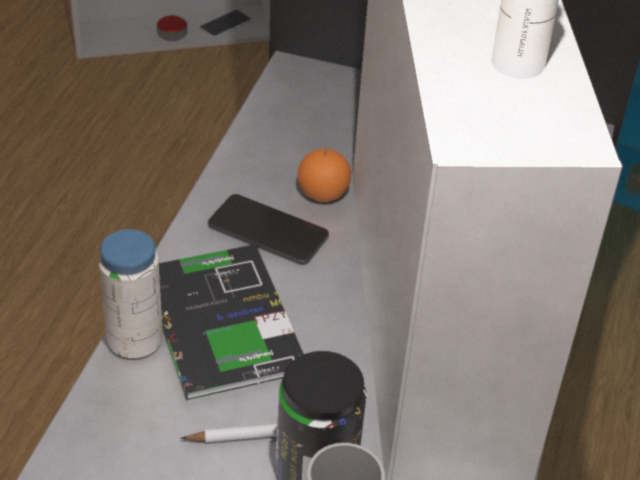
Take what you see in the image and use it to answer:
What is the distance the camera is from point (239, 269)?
1533 millimetres

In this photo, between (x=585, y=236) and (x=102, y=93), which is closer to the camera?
(x=585, y=236)

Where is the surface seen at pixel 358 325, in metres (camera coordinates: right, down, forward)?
(0.047, 0.104, 1.490)

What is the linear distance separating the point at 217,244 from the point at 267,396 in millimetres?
260

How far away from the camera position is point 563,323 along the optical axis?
1142 mm

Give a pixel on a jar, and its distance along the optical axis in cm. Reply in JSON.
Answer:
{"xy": [131, 293], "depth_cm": 135.4}

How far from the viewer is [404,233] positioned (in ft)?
3.85

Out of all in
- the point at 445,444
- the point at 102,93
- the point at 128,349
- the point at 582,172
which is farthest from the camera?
the point at 102,93

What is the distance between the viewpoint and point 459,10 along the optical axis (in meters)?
1.18

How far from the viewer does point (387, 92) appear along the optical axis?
4.279ft

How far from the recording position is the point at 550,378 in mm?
1196

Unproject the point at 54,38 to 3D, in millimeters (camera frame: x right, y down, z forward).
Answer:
(-742, -563, 3430)

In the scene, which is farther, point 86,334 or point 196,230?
point 86,334

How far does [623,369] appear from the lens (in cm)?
262.9

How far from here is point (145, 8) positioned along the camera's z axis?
137.49 inches

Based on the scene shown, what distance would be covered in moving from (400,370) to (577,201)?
26.9 cm

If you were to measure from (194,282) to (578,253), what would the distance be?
57.9 cm

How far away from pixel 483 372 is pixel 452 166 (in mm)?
265
